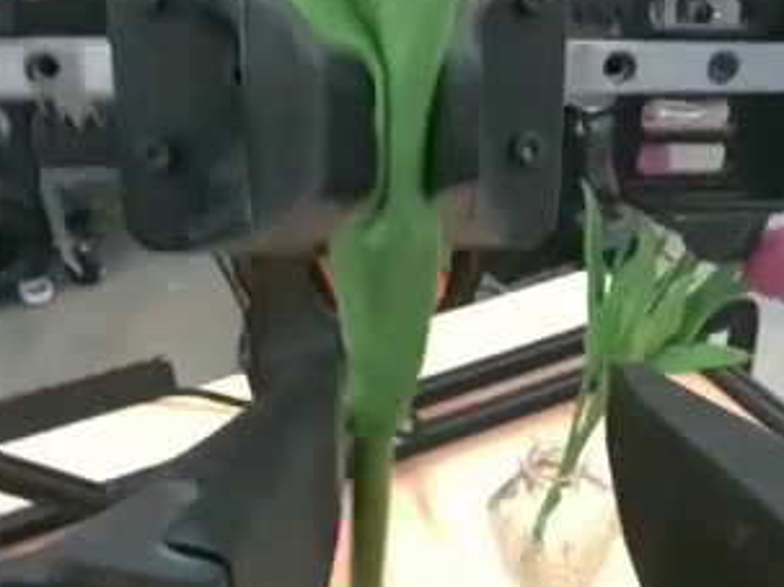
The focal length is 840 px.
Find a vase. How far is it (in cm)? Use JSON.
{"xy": [555, 562], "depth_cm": 55.1}
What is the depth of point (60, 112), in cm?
14.6
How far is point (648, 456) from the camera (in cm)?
9.0
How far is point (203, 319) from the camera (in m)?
2.481
